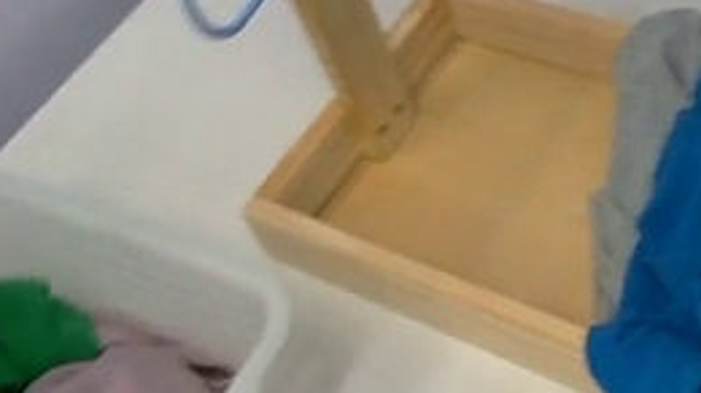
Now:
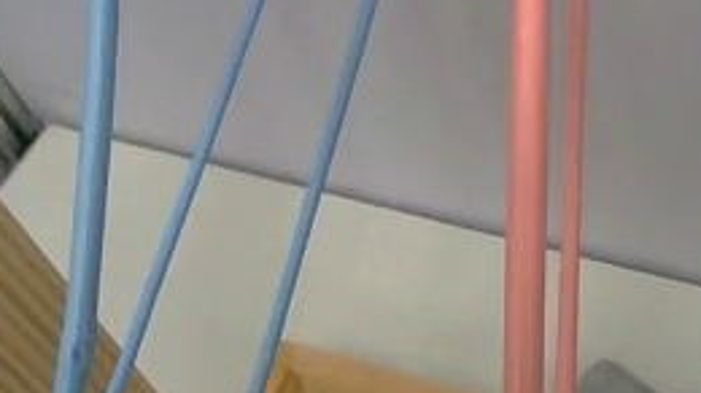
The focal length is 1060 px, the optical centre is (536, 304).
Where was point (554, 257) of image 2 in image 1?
out of view
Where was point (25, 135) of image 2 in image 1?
out of view
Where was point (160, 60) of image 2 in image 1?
out of view
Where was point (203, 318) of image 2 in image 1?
out of view
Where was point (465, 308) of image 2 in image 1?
out of view
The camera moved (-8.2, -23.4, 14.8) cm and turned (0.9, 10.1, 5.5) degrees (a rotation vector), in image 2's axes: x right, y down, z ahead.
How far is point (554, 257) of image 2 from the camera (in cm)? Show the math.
In image 1: out of view, so can't triangulate
Depth by eye: about 68.6 cm
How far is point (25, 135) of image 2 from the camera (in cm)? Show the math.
In image 1: out of view, so can't triangulate
Depth by eye: about 78.6 cm
